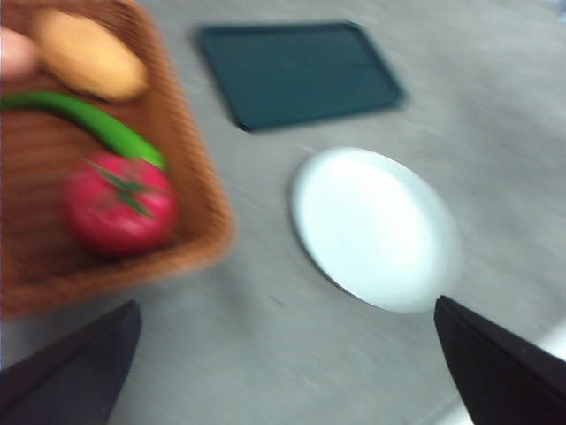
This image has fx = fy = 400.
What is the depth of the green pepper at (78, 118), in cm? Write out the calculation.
Real span ≈ 13.5 cm
Edge pixels: (14, 94), (154, 147)
Apparent span = √((154 - 14)² + (147 - 94)²) = 150 px
Depth = focal length · real span / apparent span = 400 · 13.5 / 150 = 36.0 cm
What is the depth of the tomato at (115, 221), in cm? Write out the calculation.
Real span ≈ 7.5 cm
Edge pixels: (109, 256), (128, 159)
Apparent span = √((128 - 109)² + (256 - 159)²) = 99 px
Depth = focal length · real span / apparent span = 400 · 7.5 / 99 = 30.3 cm
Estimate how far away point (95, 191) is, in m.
0.288
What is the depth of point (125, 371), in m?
0.113
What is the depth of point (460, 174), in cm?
53.8
